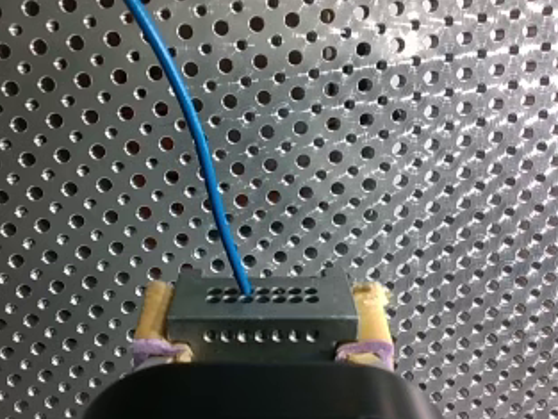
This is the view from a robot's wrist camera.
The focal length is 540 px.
Prompt: Estimate how far from the lens the spot at pixel (364, 302) is. Reply in plain English.
Response: The spot at pixel (364, 302) sits 0.112 m from the camera.

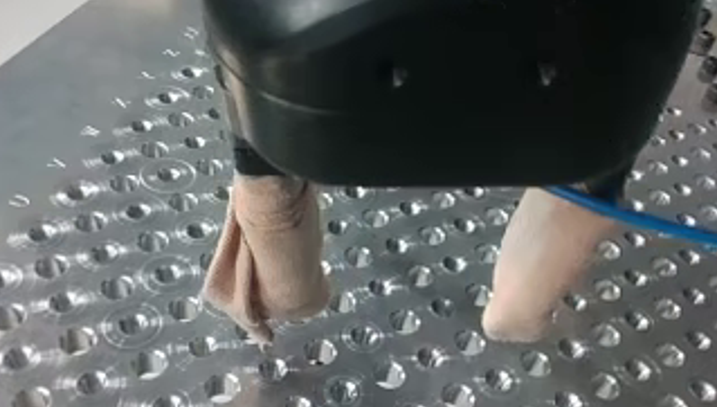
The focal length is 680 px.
Prompt: Estimate how far from the lens the spot at pixel (682, 124) is. Reply in plain English.
Response: The spot at pixel (682, 124) sits 0.311 m from the camera.

